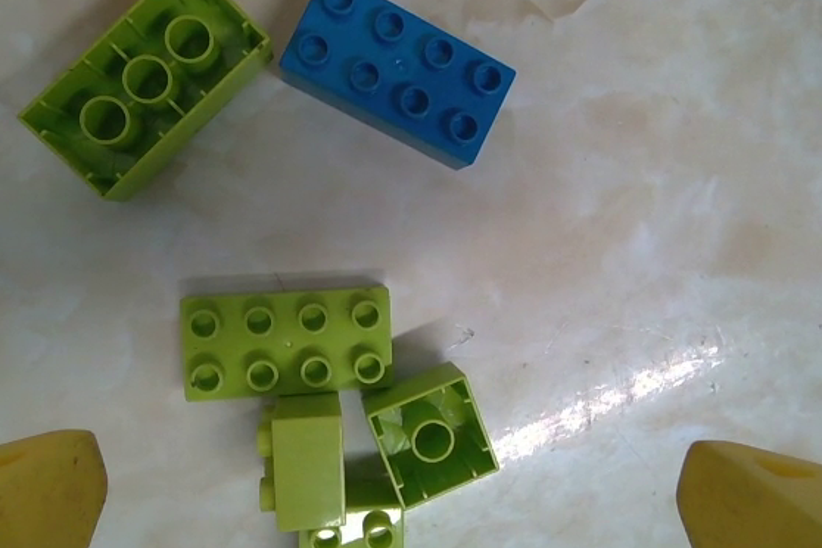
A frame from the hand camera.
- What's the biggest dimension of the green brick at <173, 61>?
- 2.5 inches
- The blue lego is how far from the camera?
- 6.4 inches
